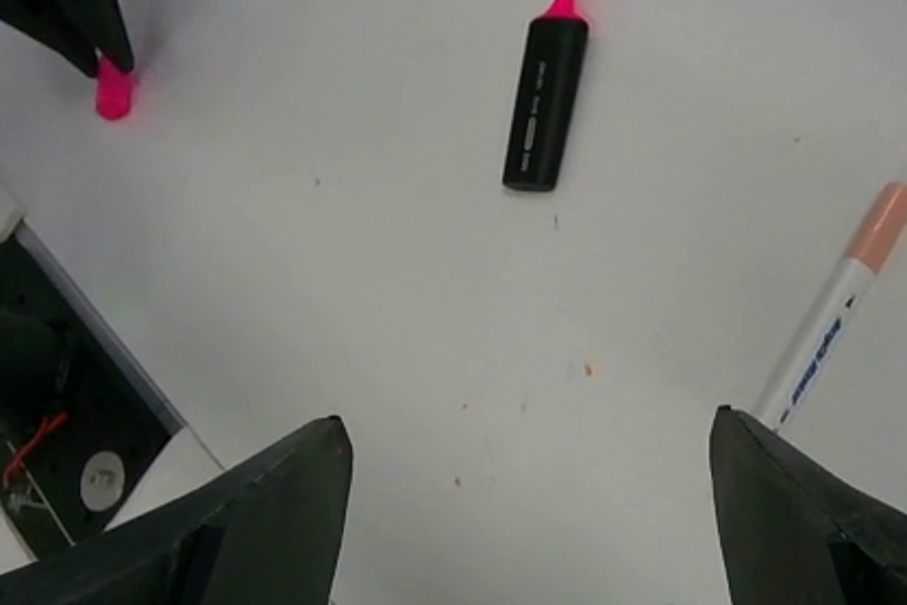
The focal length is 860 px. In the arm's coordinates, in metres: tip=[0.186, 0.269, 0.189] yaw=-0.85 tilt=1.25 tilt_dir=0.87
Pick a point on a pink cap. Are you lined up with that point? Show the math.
Pink cap: pixel (895, 205)
Spot straight below the gripper: (749, 527)
Gap right in the image ≈ 0.062 m
Gap up in the image ≈ 0.101 m
Image right, in the arm's axes = (cos(yaw), sin(yaw)) = (cos(-0.85), sin(-0.85)) = (0.660, -0.751)
Image up, in the arm's axes = (-sin(yaw), cos(yaw)) = (0.751, 0.660)
Move = gap right · image right + gap up · image up = 0.062 · (0.660, -0.751) + 0.101 · (0.751, 0.660) = (0.117, 0.020) m
New position = tip + move = (0.186, 0.269) + (0.117, 0.020) = (0.303, 0.289) m
Distance to move = √(0.117² + 0.020²) = 0.119 m
Lined up (within 0.02 m)? 0.119 ≥ 0.02, so no
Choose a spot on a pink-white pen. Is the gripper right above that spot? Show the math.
Pink-white pen: pixel (818, 336)
Spot straight below the gripper: (749, 527)
Gap right in the image ≈ 0.032 m
Gap up in the image ≈ 0.060 m
Image right, in the arm's axes = (cos(yaw), sin(yaw)) = (cos(-0.85), sin(-0.85)) = (0.660, -0.751)
Image up, in the arm's axes = (-sin(yaw), cos(yaw)) = (0.751, 0.660)
Move = gap right · image right + gap up · image up = 0.032 · (0.660, -0.751) + 0.060 · (0.751, 0.660) = (0.066, 0.016) m
New position = tip + move = (0.186, 0.269) + (0.066, 0.016) = (0.252, 0.285) m
Distance to move = √(0.066² + 0.016²) = 0.068 m
Lined up (within 0.02 m)? 0.068 ≥ 0.02, so no
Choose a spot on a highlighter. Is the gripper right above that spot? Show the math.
Highlighter: pixel (557, 38)
Spot straight below the gripper: (749, 527)
Gap right in the image ≈ -0.056 m
Gap up in the image ≈ 0.200 m
Image right, in the arm's axes = (cos(yaw), sin(yaw)) = (cos(-0.85), sin(-0.85)) = (0.660, -0.751)
Image up, in the arm's axes = (-sin(yaw), cos(yaw)) = (0.751, 0.660)
Move = gap right · image right + gap up · image up = -0.056 · (0.660, -0.751) + 0.200 · (0.751, 0.660) = (0.113, 0.174) m
New position = tip + move = (0.186, 0.269) + (0.113, 0.174) = (0.299, 0.443) m
Distance to move = √(0.113² + 0.174²) = 0.207 m
Lined up (within 0.02 m)? 0.207 ≥ 0.02, so no
